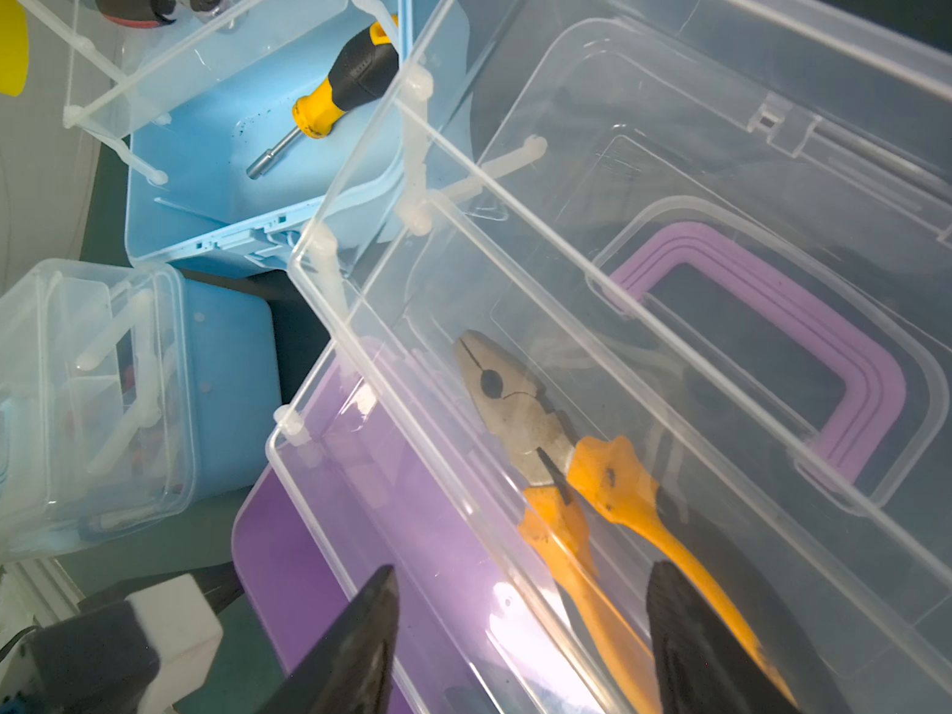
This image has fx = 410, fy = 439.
<question>what in-plane offset gets the end effector aligned with the yellow-black screwdriver at x=349, y=82 in the wrist cam view
In centimetres, please. Just the number. Count left and down as positive.</question>
<answer>(11.2, -12.2)</answer>
<question>What advance is still needed to bring the fingertips level with the yellow-black screwdriver at x=349, y=82? In centimetres, please. Just the number.</question>
<answer>27.1</answer>
